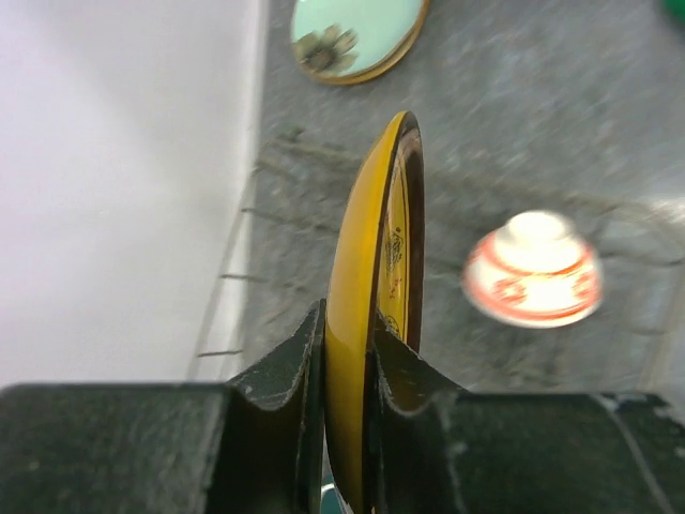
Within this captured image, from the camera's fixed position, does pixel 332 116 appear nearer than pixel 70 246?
No

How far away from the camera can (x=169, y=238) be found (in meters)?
0.536

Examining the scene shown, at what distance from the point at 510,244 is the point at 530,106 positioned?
191mm

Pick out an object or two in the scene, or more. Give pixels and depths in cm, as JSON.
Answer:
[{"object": "yellow-patterned plate", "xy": [375, 213], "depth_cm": 11.3}]

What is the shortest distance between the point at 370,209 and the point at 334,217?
434 mm

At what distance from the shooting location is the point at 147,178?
508 mm

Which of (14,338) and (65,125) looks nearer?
(14,338)

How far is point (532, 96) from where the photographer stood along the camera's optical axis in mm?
446

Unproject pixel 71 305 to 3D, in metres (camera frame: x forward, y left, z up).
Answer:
(0.430, 0.287, -0.049)

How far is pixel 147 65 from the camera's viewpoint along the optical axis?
1.673 feet

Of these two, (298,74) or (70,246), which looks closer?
(70,246)

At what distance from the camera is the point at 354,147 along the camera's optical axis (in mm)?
547

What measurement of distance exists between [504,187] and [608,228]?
107mm

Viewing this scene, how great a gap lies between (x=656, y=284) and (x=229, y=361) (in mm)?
516

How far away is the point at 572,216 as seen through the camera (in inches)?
16.28

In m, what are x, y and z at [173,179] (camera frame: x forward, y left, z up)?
(0.541, 0.226, 0.103)

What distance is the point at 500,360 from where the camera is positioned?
42.7 cm

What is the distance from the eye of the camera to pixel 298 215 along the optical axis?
1.889 ft
